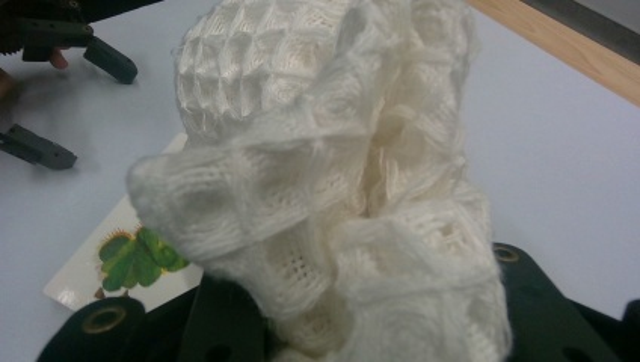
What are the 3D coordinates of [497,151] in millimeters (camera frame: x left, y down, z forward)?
(-139, -23, 256)

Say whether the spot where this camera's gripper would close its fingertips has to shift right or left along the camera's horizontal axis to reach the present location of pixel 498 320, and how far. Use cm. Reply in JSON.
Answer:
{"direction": "right", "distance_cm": 2.2}

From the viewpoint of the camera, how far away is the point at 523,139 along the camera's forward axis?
262mm

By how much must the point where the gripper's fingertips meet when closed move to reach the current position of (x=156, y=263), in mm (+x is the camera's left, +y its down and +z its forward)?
(104, 42, 79)

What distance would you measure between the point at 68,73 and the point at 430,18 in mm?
357

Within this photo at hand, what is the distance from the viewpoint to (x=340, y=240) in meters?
0.065

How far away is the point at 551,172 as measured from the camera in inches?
9.64

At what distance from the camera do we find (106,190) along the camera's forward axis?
237 millimetres

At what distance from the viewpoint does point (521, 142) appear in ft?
0.856

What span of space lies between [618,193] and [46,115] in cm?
45.6

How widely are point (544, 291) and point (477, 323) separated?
22 mm

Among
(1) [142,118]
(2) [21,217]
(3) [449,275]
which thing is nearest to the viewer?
(3) [449,275]

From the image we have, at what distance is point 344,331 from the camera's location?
0.207 ft

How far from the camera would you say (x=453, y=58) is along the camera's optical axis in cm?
7.5

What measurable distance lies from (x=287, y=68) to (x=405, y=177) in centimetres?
3.8

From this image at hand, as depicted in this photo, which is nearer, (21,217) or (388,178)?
(388,178)

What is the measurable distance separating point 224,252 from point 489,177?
232mm

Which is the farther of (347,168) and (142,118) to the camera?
(142,118)

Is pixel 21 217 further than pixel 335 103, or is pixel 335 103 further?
pixel 21 217

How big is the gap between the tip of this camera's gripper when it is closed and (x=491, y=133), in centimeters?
20.7

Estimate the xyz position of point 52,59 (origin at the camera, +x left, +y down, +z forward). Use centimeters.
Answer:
(21.6, -9.8, 26.3)

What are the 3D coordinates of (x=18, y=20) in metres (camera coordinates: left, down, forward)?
(0.217, -0.116, 0.237)

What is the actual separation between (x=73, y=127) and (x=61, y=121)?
0.047ft

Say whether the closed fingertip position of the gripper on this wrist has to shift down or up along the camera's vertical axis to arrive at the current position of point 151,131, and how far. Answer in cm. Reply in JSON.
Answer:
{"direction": "up", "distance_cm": 4.6}

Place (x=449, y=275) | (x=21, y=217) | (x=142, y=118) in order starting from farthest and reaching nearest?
(x=142, y=118)
(x=21, y=217)
(x=449, y=275)

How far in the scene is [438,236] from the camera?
6.1cm

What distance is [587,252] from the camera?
211mm
